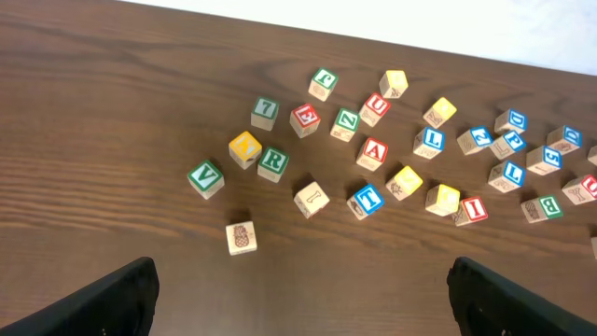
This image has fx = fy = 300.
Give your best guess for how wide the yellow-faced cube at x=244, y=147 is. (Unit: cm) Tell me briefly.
It's about 3.6 cm across.
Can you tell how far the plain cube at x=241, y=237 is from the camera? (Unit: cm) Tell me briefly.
It's about 33.2 cm away.
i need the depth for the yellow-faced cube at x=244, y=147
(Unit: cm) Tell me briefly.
Close to 37.3 cm.
